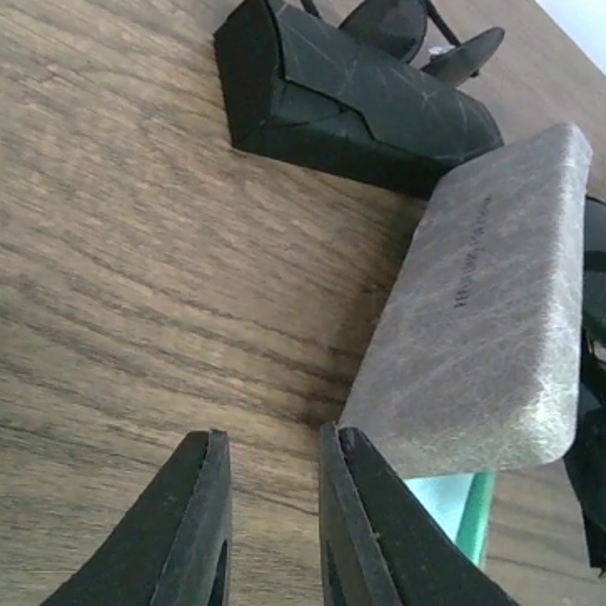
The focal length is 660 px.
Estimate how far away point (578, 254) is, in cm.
20.6
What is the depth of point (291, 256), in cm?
24.5
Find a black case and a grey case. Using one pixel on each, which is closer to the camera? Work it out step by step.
Black case: pixel (319, 99), depth ≈ 24.4 cm
Grey case: pixel (468, 374), depth ≈ 17.7 cm
Comparison: 17.7 < 24.4
Closer: grey case
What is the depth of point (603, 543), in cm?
19.8
